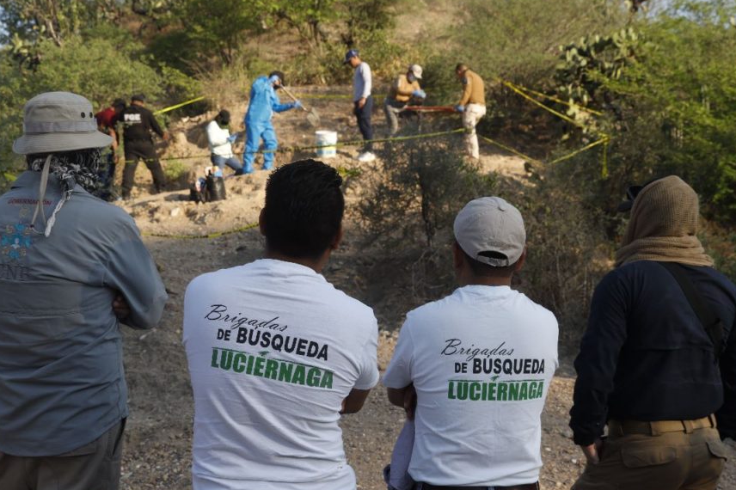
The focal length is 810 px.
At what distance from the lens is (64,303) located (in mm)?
2488

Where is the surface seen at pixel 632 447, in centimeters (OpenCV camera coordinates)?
(85, 65, 263)

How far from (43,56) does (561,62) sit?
10944mm

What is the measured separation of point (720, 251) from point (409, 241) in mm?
3101

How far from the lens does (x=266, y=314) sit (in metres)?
2.01

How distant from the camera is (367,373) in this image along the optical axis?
6.95 feet

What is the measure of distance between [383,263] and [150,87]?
30.4 feet

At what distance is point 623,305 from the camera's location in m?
2.63

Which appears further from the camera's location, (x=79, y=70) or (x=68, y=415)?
(x=79, y=70)

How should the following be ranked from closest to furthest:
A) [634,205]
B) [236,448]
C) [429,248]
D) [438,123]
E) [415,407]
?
[236,448]
[415,407]
[634,205]
[429,248]
[438,123]

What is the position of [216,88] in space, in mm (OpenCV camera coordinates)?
(-3118, -3223, 16615)

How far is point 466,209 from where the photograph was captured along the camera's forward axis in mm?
2354

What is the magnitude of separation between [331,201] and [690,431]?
1431 millimetres

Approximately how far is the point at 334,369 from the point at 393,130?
10.4 meters

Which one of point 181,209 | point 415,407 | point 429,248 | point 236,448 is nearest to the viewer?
point 236,448

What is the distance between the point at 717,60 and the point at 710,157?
176cm

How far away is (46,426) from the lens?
246cm

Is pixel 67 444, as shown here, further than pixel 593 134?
No

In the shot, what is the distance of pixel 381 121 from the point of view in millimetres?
14941

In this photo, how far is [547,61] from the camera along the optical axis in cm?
1394

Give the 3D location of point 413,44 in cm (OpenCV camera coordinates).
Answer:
(103, -461, 1867)

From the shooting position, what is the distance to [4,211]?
254cm
